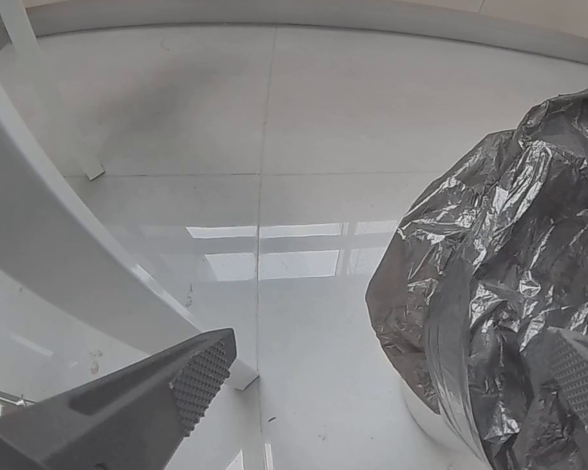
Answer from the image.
Let me know the depth of the point at (564, 166). Use cm.
11.6
Let me know the depth of the point at (138, 117). Use cm.
56.2
Let me know the depth of the point at (314, 282). Use cm.
41.3
Let me know the depth of the point at (316, 236). Use cm.
44.4
Let me know the depth of the point at (515, 404). Use cm.
11.0
